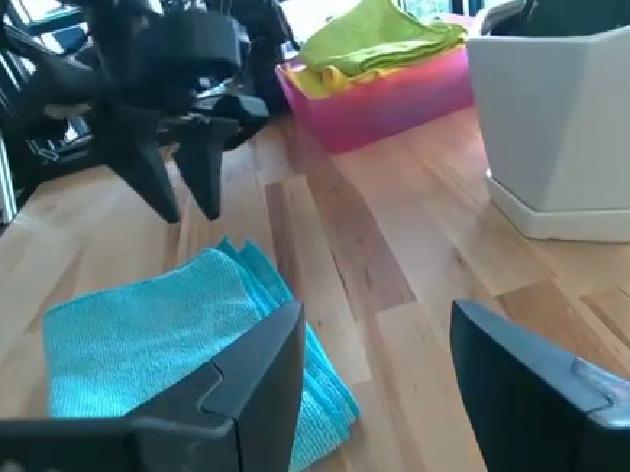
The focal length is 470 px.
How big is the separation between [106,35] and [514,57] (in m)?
0.234

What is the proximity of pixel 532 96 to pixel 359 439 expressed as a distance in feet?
0.693

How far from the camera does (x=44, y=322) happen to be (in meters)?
0.365

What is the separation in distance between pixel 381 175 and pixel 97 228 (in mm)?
306

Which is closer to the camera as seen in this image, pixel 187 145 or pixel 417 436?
pixel 417 436

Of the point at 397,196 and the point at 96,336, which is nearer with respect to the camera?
the point at 96,336

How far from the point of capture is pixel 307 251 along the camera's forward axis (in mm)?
380

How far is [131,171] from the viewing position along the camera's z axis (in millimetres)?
306

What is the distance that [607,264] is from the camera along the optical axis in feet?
0.933

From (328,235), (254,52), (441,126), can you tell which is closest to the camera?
(328,235)

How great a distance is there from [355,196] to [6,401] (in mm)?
307

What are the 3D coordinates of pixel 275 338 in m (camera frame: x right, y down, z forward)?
(-0.007, 0.018, 0.084)

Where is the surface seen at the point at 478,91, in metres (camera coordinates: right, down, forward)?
(0.107, -0.094, 0.302)

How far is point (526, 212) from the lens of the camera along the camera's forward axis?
0.313 metres

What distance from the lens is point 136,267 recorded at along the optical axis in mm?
425

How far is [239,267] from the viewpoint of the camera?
35.6 centimetres

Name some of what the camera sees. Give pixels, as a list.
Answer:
- towel (374,39)

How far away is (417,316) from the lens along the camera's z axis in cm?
29.2
